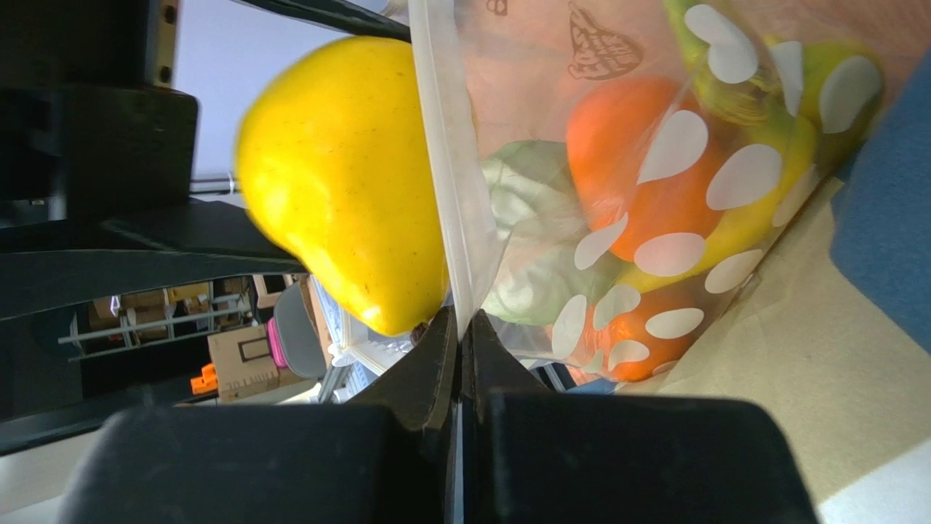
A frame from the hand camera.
### the round orange toy fruit at x=628, y=122 how wide
Give it in mm. Reply in plain English.
The physical width of the round orange toy fruit at x=628, y=122 comes out to 53 mm.

### Say the depth of the round orange toy fruit at x=628, y=122. Give it in mm. Reply in plain English.
In this image, the depth of the round orange toy fruit at x=628, y=122 is roughly 175 mm.

